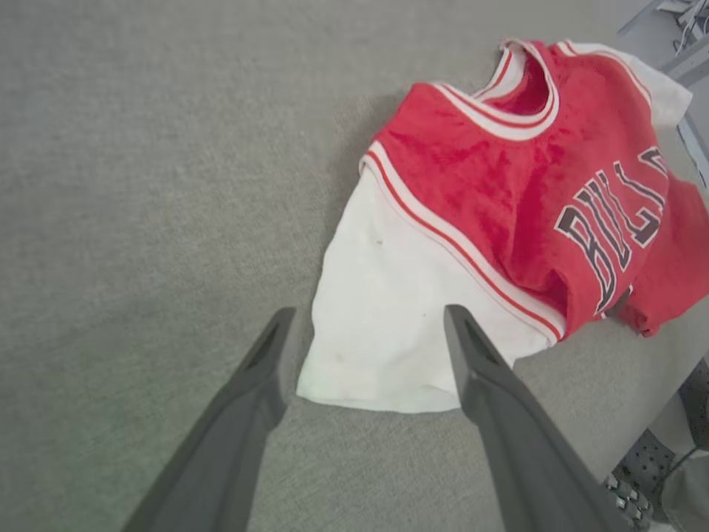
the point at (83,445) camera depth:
5.3 in.
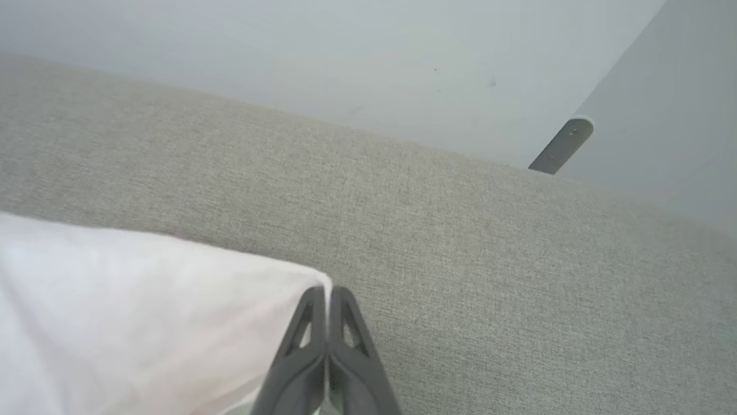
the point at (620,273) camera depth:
10.7 in.
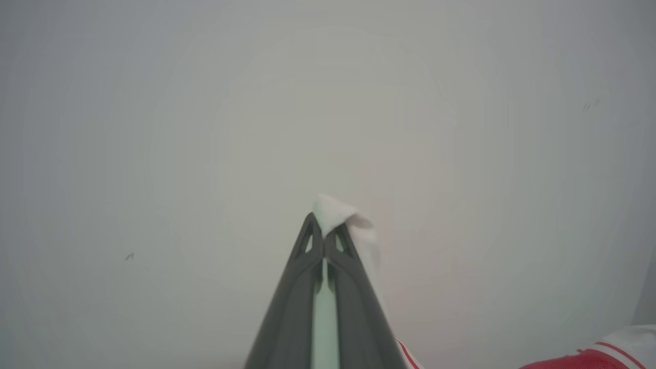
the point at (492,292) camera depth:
13.6 in.
